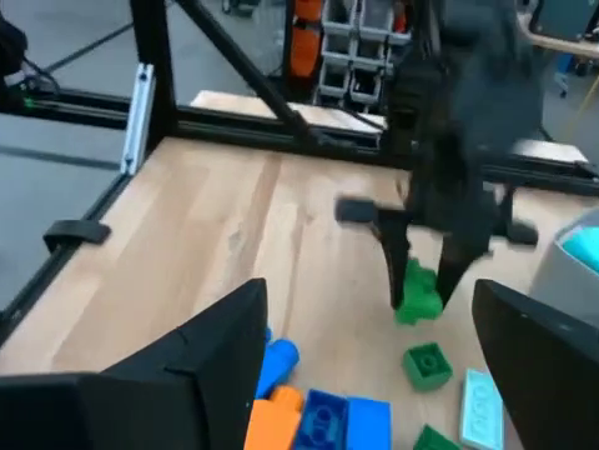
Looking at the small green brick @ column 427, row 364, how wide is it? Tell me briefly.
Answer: About 3.9 centimetres.
